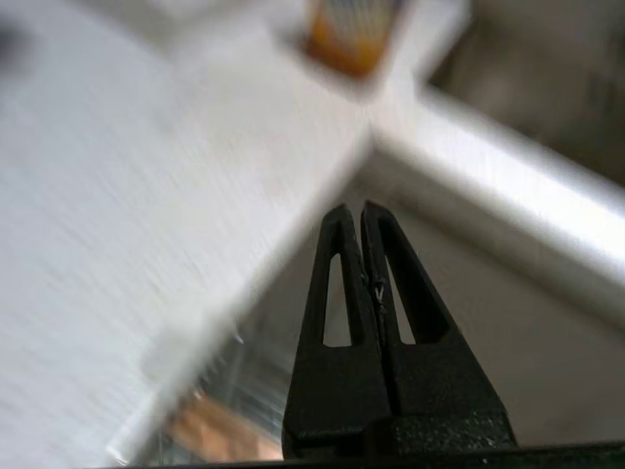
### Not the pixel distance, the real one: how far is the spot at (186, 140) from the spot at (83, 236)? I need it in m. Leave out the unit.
0.078

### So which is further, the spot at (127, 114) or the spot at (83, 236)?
spot at (127, 114)

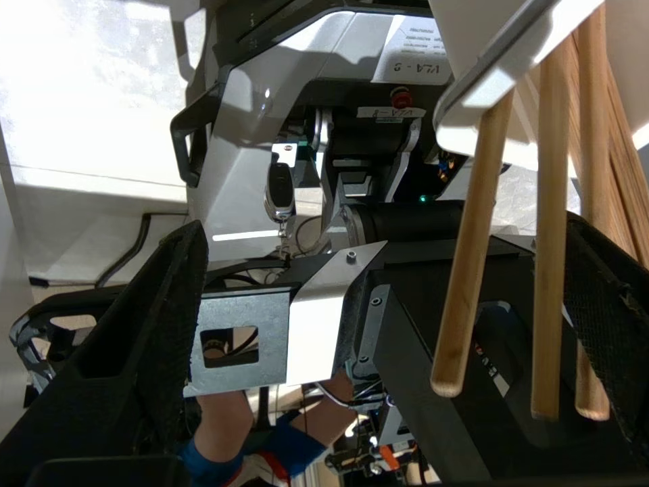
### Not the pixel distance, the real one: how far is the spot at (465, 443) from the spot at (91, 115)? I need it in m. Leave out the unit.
0.877

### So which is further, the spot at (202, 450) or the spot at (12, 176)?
spot at (202, 450)

